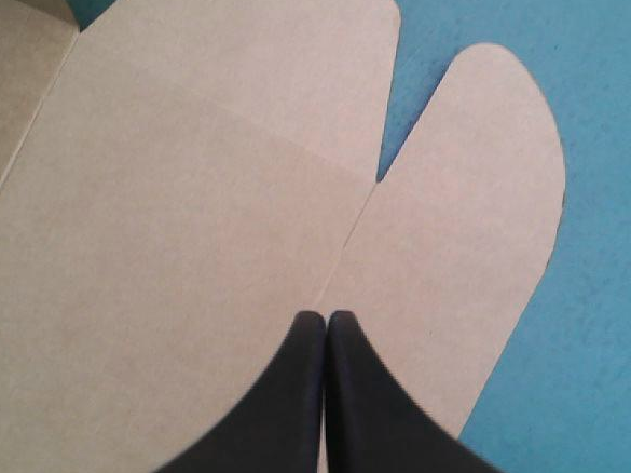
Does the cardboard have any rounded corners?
Yes, on its flaps.
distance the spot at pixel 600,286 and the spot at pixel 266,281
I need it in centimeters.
17.7
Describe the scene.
A large piece of plain brown cardboard with creases and flaps fills most of the view, over a blue surface. The dark gripper fingers reach in from the bottom edge, close together in front of the cardboard.
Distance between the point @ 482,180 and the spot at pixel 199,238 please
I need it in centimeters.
15.7
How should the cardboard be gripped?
Gently pinch a thin edge, without bending it.
